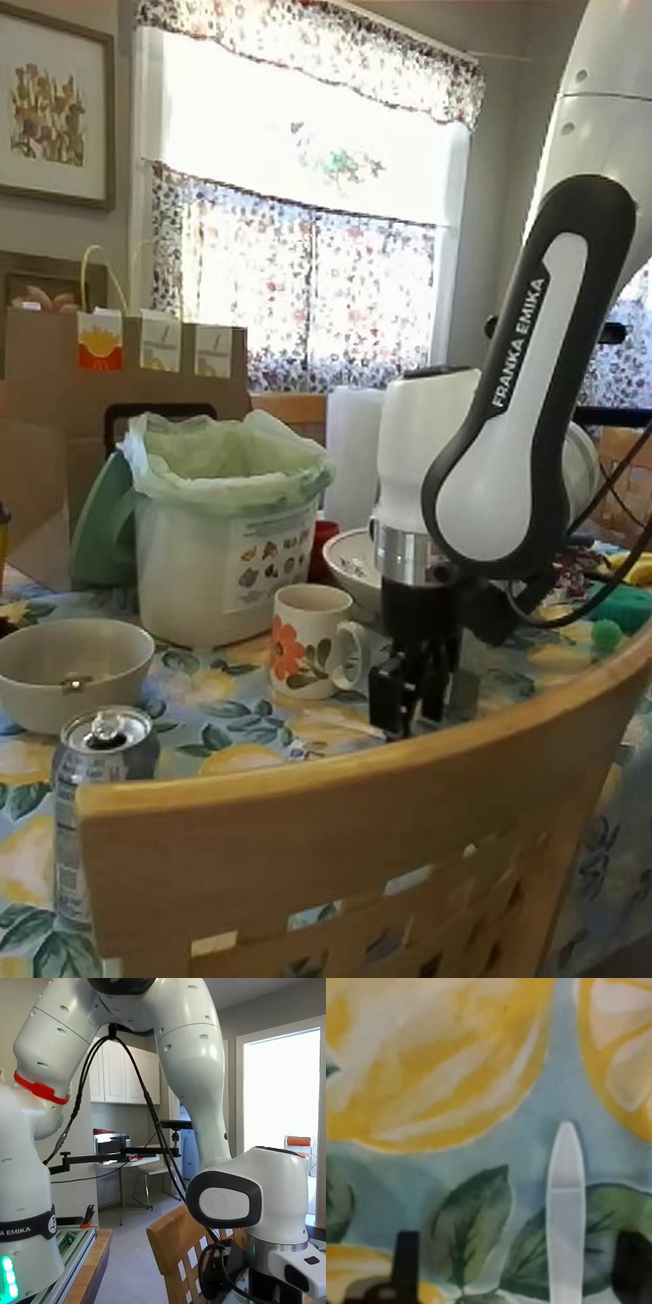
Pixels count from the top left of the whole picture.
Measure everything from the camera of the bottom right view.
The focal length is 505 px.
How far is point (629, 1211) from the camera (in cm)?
15.9
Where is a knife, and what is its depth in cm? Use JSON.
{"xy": [567, 1249], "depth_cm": 16.4}
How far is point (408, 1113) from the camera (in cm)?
15.6
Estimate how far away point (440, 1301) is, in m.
0.174
